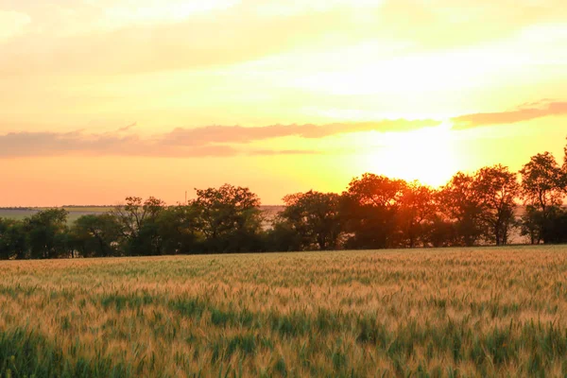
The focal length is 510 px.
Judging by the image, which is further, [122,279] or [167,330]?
[122,279]

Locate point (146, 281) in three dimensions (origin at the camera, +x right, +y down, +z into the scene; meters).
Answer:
(-3.42, 2.31, 12.88)

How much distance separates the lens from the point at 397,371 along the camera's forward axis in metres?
3.96

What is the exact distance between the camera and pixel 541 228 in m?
72.3

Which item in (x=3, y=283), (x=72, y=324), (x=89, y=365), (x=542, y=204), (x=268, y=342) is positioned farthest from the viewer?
(x=542, y=204)

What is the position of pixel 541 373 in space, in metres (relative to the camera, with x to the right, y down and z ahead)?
(1.92, 1.37, 3.82)

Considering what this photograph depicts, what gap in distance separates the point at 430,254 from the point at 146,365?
1104 inches

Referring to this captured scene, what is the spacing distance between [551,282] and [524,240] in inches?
2976

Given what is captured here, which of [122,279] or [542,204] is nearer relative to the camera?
[122,279]

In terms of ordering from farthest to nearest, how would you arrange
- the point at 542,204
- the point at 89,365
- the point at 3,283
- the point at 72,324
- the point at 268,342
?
the point at 542,204 > the point at 3,283 > the point at 72,324 > the point at 268,342 > the point at 89,365

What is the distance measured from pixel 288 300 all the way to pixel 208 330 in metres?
2.36

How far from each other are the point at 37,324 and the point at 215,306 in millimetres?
2455

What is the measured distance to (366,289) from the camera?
9250mm

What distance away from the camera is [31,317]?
627 centimetres

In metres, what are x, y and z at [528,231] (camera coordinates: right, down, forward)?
(35.38, 6.07, 74.12)

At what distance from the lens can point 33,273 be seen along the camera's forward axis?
1891 centimetres

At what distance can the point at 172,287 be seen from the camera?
9938mm

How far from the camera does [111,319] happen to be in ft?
20.5

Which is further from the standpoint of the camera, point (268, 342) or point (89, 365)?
point (268, 342)

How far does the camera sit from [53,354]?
4.42m

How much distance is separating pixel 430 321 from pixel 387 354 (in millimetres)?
1306

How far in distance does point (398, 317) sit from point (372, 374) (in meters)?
2.48

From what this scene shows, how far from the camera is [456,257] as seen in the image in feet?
78.2
